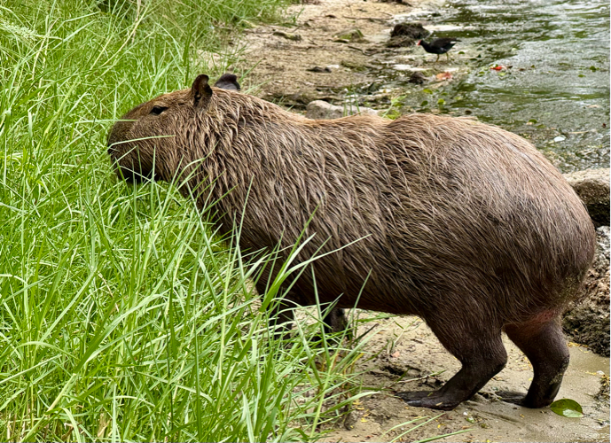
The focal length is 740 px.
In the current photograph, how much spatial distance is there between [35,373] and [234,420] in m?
0.67

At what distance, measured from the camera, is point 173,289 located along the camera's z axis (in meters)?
2.63

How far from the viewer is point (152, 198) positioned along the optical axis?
3047 mm

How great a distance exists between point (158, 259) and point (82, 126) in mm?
1839

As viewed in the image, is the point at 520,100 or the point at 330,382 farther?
the point at 520,100

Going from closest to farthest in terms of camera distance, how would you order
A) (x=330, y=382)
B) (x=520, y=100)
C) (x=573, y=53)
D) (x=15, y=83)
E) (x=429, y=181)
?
1. (x=330, y=382)
2. (x=429, y=181)
3. (x=15, y=83)
4. (x=520, y=100)
5. (x=573, y=53)

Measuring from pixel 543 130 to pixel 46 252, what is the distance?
540cm

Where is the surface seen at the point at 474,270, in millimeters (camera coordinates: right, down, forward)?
(770, 224, 3363)

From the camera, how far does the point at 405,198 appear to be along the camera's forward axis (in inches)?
137

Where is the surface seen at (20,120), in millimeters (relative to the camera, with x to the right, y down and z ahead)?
(-1449, -517, 3766)

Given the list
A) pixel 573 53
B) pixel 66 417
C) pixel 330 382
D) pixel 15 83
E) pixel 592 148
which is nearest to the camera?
pixel 66 417

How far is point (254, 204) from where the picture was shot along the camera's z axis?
142 inches

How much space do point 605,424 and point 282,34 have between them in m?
7.80

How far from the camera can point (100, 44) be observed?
5.23 m

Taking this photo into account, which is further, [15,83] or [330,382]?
[15,83]

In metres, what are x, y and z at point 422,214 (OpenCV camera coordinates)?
(0.54, -0.03, 3.42)

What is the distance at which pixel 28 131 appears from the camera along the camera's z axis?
139 inches

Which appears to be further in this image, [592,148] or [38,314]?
[592,148]

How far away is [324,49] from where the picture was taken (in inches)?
402

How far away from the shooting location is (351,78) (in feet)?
29.3

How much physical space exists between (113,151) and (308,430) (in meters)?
1.95

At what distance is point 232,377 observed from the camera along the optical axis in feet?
8.05

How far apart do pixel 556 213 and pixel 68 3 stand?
406 cm
